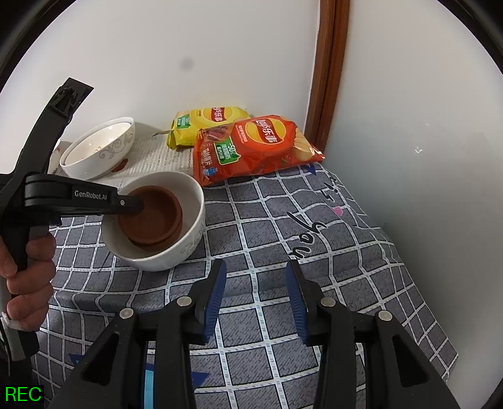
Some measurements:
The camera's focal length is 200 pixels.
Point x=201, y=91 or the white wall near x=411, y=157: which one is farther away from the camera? I think point x=201, y=91.
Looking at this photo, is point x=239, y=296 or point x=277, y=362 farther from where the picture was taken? The farther one is point x=239, y=296.
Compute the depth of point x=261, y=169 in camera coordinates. I'd estimate 28.7 centimetres.
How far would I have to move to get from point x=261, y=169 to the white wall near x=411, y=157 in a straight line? Roughly 26.5 centimetres.
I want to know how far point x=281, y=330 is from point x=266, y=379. About 5.2 centimetres.
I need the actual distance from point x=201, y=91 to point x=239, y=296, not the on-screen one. Close to 44.4 centimetres.
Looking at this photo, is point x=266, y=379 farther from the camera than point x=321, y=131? no
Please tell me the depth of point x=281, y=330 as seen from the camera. About 15.5 centimetres.
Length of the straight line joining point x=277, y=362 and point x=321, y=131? I get 52.8 centimetres.
